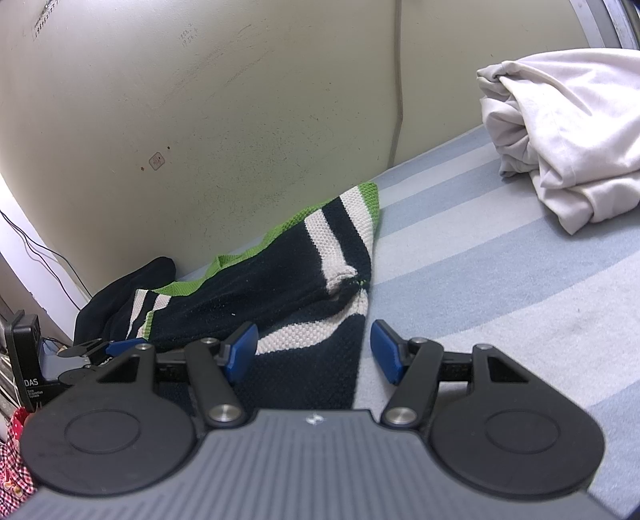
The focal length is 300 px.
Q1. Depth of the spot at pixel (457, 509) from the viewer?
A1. 3.5 centimetres

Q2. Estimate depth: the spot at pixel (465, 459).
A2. 4.6 centimetres

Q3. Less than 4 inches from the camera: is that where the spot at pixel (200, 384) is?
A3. yes

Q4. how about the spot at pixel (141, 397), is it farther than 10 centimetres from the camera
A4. no

